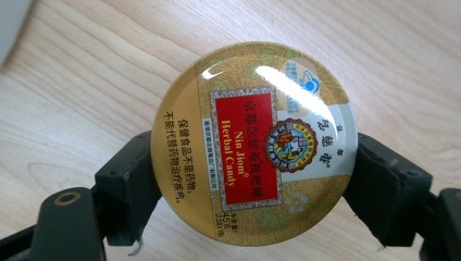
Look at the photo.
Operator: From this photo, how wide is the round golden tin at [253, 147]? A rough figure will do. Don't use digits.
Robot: Six centimetres
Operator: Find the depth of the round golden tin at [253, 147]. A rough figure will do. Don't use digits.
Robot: Seven centimetres
